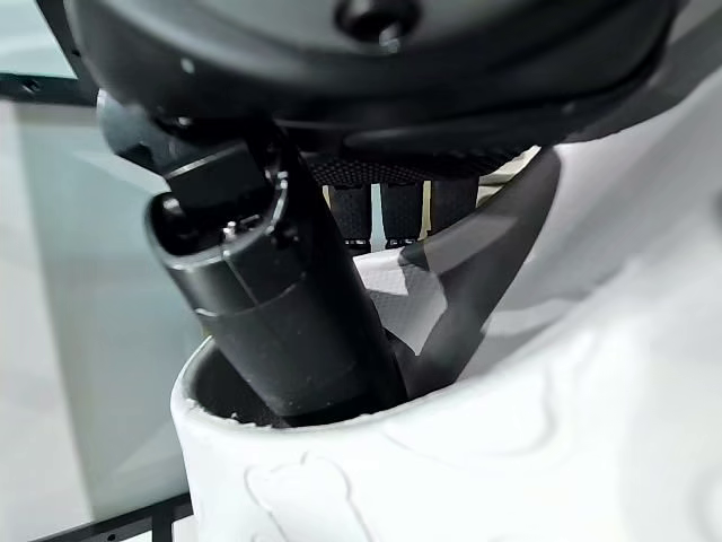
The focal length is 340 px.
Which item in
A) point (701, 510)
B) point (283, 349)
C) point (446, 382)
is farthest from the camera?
point (446, 382)

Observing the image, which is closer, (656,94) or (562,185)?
(656,94)

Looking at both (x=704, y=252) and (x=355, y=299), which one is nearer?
(x=704, y=252)

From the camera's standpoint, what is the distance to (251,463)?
6.2 cm

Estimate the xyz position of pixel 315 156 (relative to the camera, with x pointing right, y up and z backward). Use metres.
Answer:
(-0.009, 0.025, -0.070)

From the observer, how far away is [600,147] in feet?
0.25

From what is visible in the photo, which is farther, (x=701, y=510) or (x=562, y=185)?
(x=562, y=185)

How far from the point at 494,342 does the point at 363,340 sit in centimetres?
3.2

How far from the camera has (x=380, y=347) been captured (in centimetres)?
7.5

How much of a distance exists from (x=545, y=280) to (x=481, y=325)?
0.02 meters

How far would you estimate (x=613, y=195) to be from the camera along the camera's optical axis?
6.7 cm

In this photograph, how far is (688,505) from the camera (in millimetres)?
39

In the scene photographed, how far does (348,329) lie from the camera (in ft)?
0.22

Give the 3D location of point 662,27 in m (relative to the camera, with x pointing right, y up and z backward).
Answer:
(0.038, 0.031, -0.041)

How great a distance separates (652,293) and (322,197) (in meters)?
0.05

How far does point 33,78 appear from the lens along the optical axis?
370 mm

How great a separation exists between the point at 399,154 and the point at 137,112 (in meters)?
0.04

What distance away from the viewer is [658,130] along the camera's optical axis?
6.3 centimetres

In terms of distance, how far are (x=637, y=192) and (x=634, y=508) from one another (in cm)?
5.0

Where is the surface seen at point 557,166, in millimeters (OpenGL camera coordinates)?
(50, 28, -85)

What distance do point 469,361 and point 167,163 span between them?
0.252ft

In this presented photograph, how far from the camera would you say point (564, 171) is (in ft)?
0.27

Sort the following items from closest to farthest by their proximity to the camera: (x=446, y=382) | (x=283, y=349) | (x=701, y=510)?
1. (x=701, y=510)
2. (x=283, y=349)
3. (x=446, y=382)
